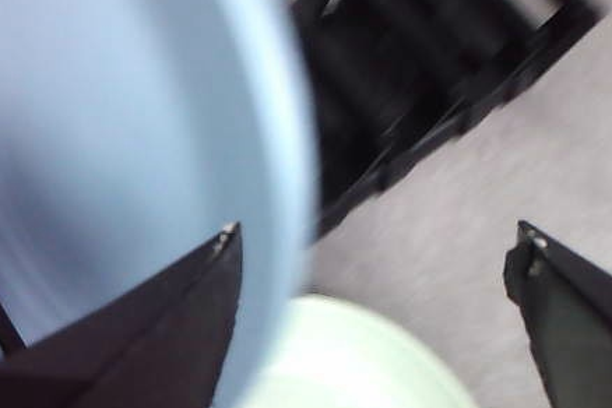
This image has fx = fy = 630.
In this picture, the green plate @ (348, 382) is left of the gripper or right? Pretty sure it's left.
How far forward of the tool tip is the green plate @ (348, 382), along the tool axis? The green plate @ (348, 382): 11.6 centimetres.
